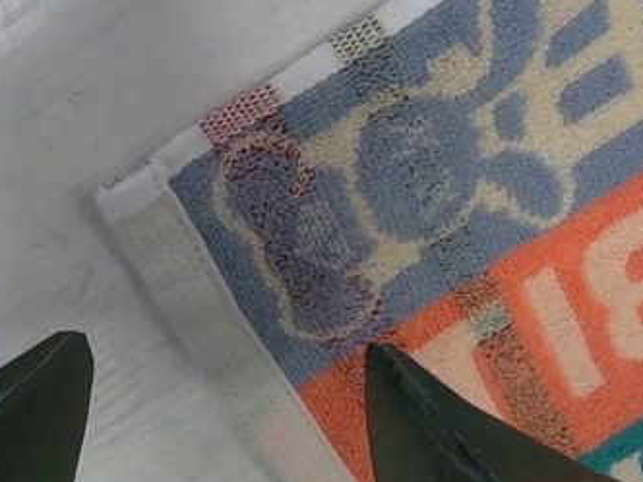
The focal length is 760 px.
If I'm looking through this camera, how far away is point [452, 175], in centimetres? 17.5cm.
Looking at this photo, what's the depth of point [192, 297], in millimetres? 167mm.
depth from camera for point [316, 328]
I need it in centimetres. 17.8cm.
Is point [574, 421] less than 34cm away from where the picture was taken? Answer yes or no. Yes.
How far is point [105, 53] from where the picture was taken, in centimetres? 14.7cm.
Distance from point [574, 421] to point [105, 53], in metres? 0.151m.
